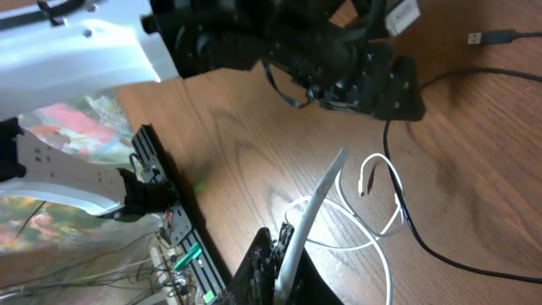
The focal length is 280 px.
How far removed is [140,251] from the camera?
1.678m

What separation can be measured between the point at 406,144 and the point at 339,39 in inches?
7.54

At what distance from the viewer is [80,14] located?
177 millimetres

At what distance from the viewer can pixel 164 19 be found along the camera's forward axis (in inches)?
6.87

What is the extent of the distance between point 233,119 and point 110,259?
1.459m

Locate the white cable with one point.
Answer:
(367,230)

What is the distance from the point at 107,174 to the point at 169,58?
1.123 ft

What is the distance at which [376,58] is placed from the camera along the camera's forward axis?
255 millimetres

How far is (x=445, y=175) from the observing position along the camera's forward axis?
0.339m

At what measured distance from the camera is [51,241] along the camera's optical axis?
4.439 ft

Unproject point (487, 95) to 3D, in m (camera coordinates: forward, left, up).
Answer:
(0.324, -0.261, 0.067)

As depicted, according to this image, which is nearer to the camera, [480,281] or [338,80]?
[338,80]

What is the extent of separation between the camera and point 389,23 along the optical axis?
0.273 m

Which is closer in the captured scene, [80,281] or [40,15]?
[40,15]

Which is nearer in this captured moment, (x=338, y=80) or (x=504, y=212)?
(x=338, y=80)

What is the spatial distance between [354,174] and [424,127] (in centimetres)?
11.1

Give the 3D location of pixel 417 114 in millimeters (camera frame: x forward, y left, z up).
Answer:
(294, -160, 39)

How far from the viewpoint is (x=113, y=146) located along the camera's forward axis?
1.143 metres
